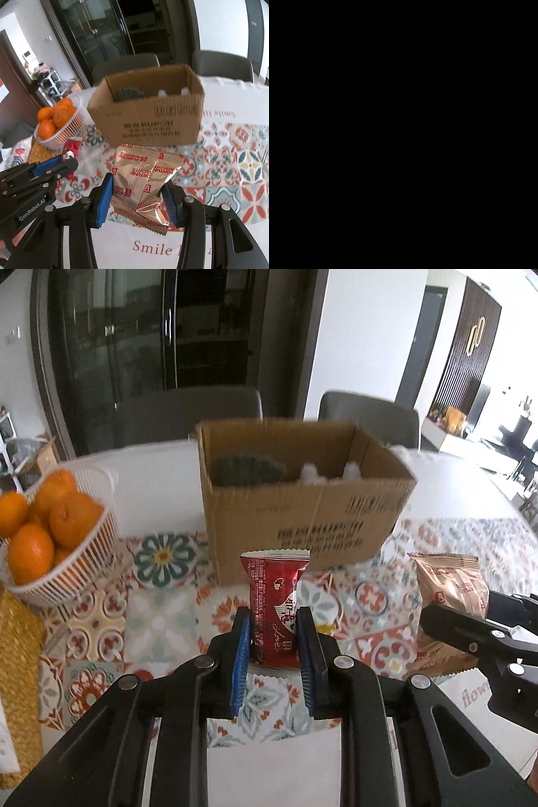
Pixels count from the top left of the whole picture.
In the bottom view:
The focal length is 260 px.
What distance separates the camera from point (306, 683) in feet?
0.263

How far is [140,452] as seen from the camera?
514 millimetres

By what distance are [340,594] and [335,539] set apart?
8.2 centimetres

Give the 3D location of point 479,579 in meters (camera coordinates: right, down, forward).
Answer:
(0.139, 0.025, 0.125)

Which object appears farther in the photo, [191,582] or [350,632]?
[191,582]

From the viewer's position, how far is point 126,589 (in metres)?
0.298

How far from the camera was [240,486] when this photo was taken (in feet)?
1.079

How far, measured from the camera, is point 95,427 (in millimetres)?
1223

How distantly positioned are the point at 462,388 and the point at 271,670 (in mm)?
3330

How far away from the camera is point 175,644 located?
0.851ft

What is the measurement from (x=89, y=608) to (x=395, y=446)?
800mm

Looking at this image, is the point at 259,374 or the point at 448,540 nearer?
the point at 448,540

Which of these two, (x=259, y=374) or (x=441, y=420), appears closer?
(x=259, y=374)

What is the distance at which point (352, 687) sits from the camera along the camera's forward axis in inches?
2.51

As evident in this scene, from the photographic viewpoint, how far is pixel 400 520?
0.434 metres

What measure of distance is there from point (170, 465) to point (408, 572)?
48.6 centimetres

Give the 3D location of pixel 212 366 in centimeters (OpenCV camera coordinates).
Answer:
(-67.8, -208.0, 250.8)
